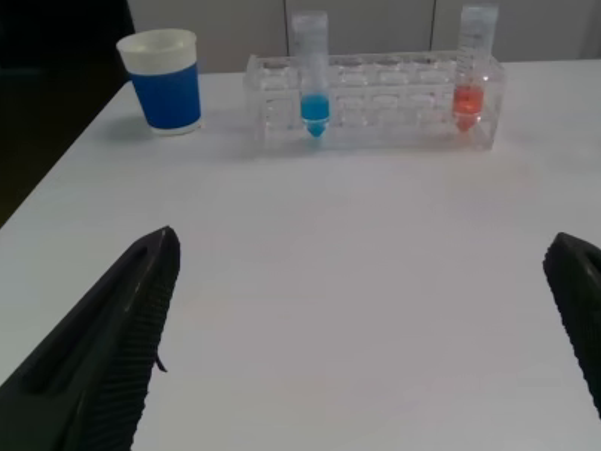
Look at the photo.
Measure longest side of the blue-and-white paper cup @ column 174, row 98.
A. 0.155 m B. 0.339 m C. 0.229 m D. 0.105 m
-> D
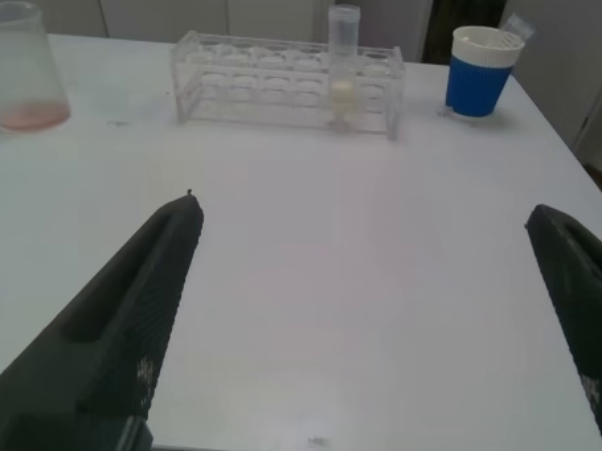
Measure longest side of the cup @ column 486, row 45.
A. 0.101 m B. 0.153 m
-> A
